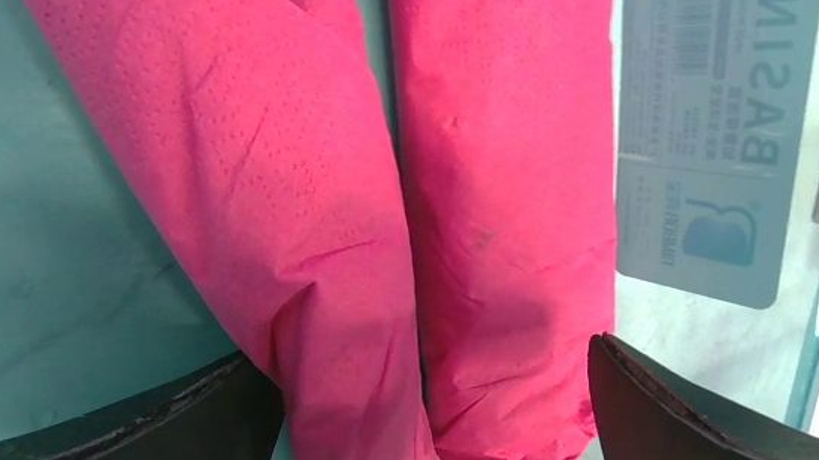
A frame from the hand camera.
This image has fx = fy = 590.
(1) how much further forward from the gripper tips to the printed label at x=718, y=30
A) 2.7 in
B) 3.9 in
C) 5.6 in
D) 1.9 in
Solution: D)
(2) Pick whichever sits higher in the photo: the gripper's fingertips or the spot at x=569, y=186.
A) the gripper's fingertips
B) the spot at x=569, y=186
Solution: B)
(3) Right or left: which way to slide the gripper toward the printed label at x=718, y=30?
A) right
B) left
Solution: A)
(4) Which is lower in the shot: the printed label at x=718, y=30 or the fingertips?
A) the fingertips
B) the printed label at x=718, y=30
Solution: A)
